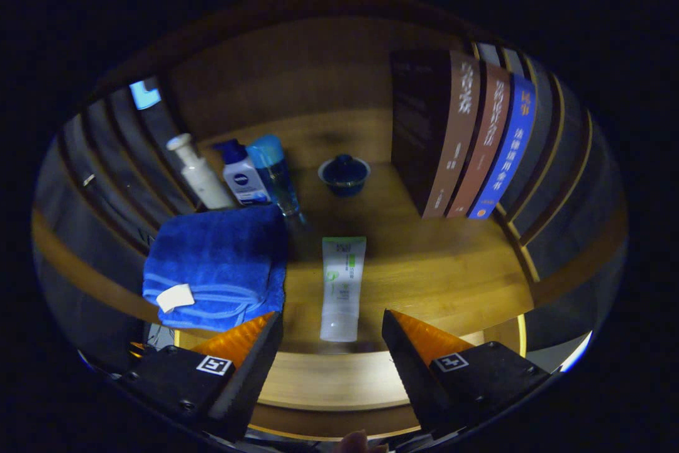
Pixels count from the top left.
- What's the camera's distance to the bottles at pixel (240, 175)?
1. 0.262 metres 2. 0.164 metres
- 1
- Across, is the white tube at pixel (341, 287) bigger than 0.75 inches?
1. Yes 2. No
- 1
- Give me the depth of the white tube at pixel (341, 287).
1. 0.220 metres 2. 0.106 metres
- 1
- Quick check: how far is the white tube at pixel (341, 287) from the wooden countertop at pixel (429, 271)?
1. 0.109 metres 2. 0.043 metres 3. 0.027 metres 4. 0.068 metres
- 1
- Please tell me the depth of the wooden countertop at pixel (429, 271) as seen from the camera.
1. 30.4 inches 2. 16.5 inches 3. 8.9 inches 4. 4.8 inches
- 3
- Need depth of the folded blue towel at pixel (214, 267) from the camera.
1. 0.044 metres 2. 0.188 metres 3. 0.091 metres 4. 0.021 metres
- 2
